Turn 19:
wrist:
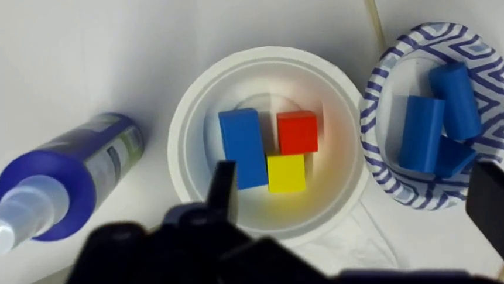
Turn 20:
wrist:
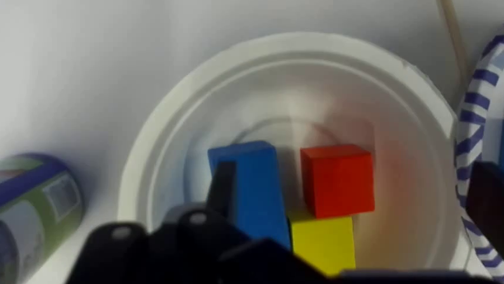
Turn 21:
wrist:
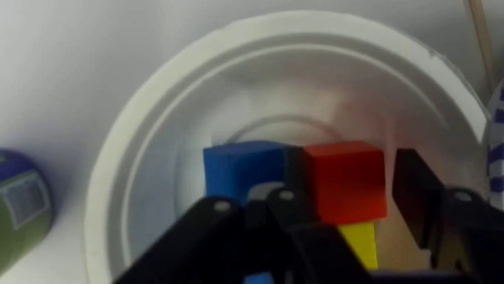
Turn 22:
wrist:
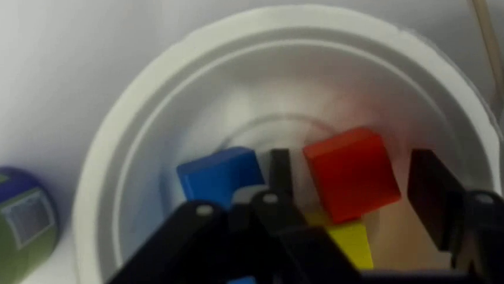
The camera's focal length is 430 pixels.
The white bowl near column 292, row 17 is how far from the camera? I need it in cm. 14.6 centimeters
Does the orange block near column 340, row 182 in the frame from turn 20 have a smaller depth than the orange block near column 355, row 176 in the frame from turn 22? No
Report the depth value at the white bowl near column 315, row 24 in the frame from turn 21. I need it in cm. 15.2 centimeters
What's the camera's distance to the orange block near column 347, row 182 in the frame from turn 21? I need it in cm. 16.7 centimeters
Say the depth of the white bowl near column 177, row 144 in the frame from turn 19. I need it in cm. 33.5 centimeters
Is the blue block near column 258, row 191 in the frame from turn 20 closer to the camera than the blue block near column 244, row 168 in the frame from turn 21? No
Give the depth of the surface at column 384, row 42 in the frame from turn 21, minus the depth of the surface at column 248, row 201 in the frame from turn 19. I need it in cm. -21.9 centimeters
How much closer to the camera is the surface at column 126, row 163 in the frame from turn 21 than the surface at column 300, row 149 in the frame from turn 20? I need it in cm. 8.0 centimeters
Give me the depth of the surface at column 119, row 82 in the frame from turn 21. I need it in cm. 20.5 centimeters
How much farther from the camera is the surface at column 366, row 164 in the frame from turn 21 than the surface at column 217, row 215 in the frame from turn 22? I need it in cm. 5.2 centimeters
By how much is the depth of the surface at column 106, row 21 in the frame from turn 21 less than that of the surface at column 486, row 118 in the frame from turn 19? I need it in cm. 17.5 centimeters
